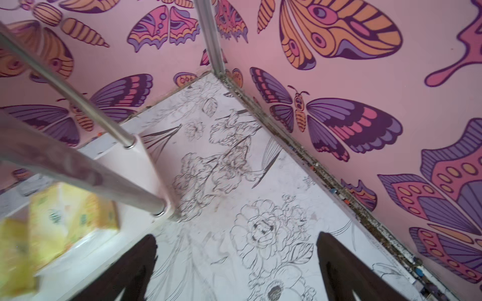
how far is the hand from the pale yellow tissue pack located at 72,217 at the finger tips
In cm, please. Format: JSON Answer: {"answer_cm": 29.7}
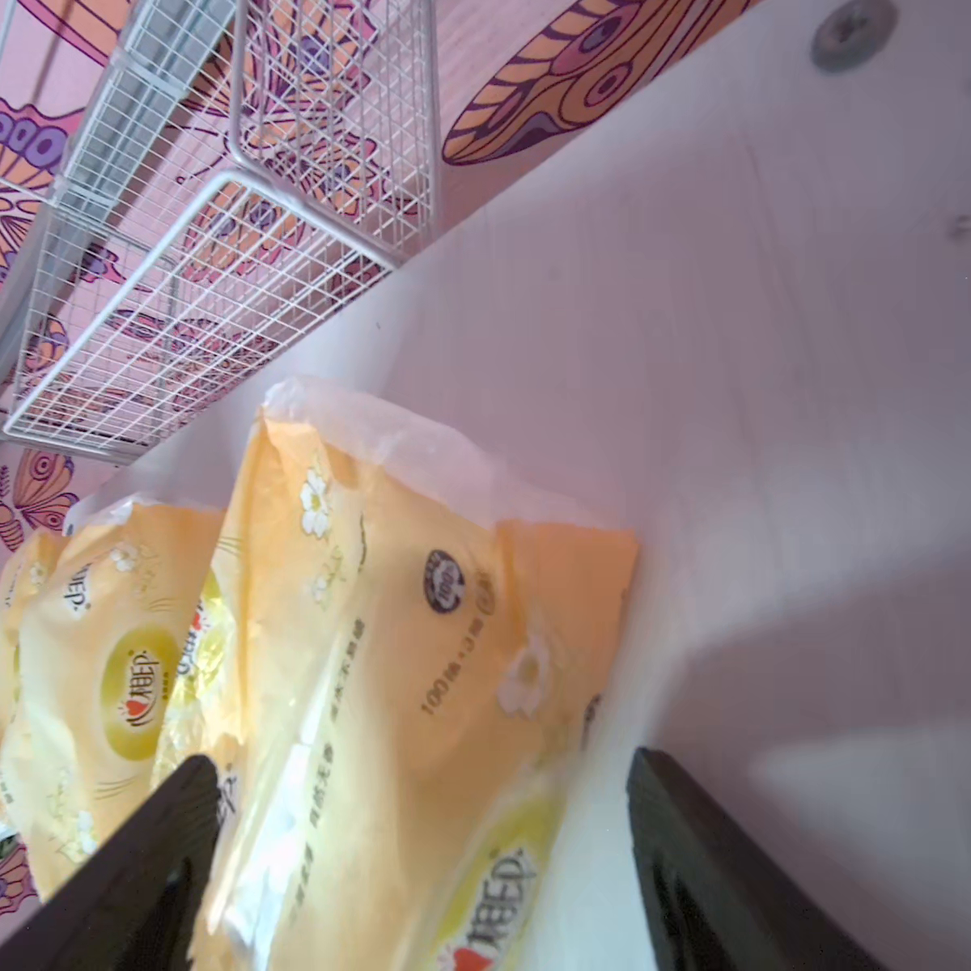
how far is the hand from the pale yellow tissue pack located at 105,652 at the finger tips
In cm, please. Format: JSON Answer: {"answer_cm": 13.6}
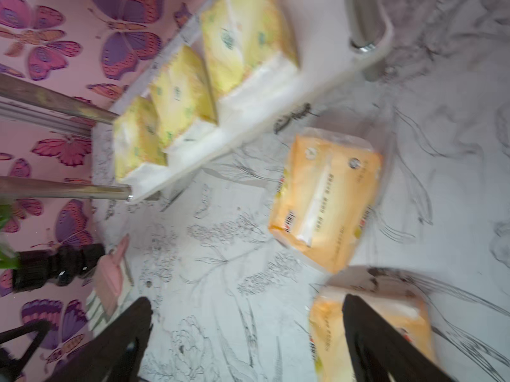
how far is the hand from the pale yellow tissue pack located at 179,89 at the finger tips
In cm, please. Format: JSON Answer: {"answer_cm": 30.8}
